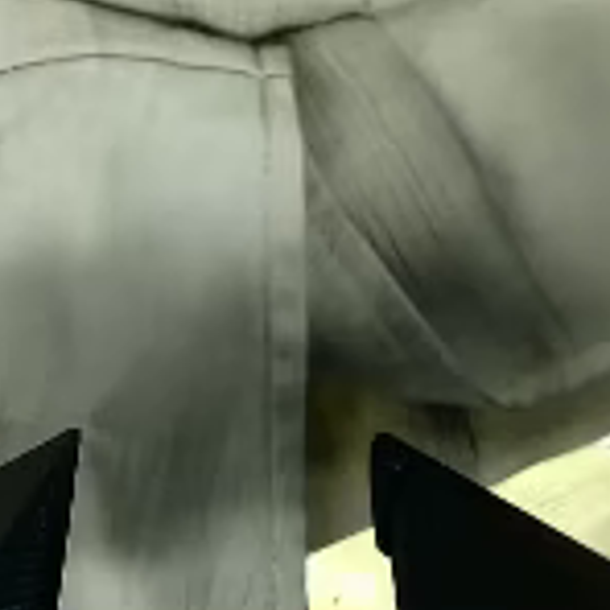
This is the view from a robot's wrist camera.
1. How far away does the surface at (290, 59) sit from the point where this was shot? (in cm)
16.6
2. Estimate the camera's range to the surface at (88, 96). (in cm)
15.6
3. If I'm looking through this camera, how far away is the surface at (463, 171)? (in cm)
17.8
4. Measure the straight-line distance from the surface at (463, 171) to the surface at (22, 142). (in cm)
7.7
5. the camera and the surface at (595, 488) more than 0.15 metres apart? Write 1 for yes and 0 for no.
1
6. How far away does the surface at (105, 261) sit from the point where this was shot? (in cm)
16.0
